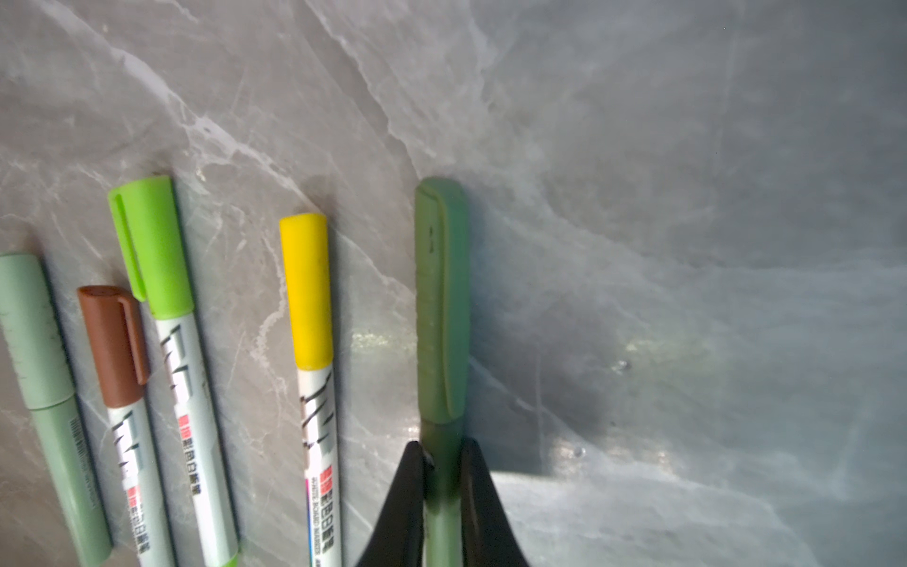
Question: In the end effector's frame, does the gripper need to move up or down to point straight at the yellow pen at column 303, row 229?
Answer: up

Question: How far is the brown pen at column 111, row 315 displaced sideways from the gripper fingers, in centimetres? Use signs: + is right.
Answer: -12.0

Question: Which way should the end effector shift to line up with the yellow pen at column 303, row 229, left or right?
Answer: left

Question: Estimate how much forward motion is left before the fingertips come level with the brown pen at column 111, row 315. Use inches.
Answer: 1.3

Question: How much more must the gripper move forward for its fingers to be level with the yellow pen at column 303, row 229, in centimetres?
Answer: 1.9

